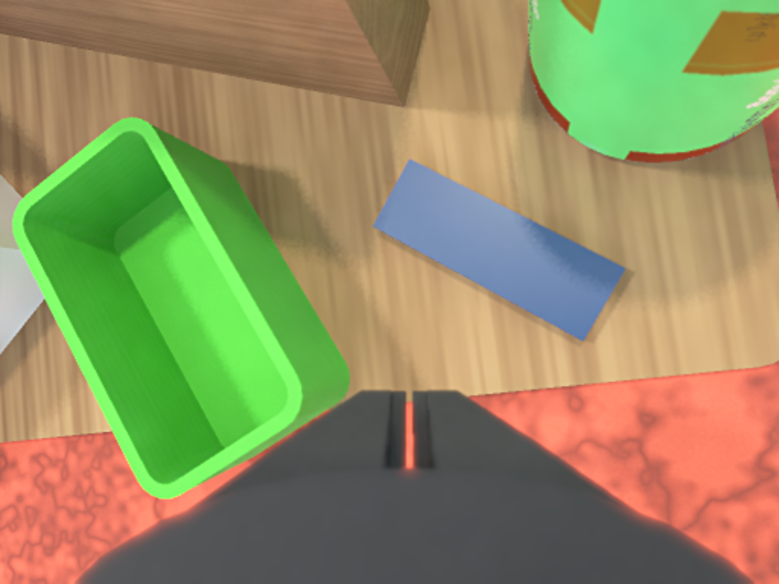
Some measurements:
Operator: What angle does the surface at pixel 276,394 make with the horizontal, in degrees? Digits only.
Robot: 0
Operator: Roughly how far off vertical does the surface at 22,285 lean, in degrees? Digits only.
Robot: 0
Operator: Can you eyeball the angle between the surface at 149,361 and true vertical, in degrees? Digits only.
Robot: 0
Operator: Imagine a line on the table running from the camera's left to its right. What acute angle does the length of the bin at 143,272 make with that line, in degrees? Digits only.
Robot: 57
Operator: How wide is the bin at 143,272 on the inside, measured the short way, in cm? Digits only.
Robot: 4.7
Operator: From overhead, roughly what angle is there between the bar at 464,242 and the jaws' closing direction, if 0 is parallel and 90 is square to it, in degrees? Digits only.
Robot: 30
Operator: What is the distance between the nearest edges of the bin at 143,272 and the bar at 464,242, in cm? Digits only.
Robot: 3.2
